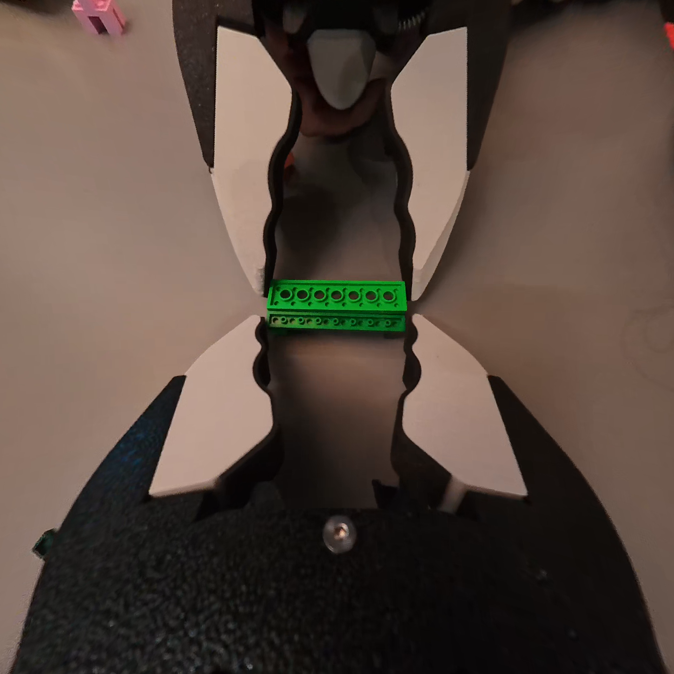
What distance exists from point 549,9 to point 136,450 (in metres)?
0.362

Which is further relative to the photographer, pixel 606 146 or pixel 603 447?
pixel 606 146

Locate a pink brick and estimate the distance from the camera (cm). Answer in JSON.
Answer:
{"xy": [98, 16], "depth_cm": 19.2}

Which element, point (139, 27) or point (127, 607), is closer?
point (127, 607)

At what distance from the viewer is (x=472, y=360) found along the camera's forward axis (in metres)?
0.097

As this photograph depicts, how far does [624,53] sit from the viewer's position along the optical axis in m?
0.194

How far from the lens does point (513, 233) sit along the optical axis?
0.159 m

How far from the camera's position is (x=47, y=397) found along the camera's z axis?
0.447 feet

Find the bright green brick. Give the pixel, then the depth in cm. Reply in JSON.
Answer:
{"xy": [335, 296], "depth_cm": 13.2}

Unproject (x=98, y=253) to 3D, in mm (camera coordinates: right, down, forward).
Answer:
(-132, -46, 157)

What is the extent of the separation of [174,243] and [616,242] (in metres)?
0.246

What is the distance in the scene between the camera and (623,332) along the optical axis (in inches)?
5.63

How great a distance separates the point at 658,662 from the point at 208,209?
21.1cm

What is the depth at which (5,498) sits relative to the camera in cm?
12.5

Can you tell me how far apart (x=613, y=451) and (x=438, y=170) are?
0.479ft

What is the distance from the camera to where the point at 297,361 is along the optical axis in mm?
141

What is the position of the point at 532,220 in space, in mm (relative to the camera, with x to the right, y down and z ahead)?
(111, -66, 161)

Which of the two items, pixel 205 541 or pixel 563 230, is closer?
pixel 205 541

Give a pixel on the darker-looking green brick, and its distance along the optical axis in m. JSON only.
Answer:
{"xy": [335, 323], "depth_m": 0.133}

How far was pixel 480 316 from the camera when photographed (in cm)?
14.6

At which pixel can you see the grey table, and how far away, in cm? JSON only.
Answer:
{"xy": [91, 255], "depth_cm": 15.6}
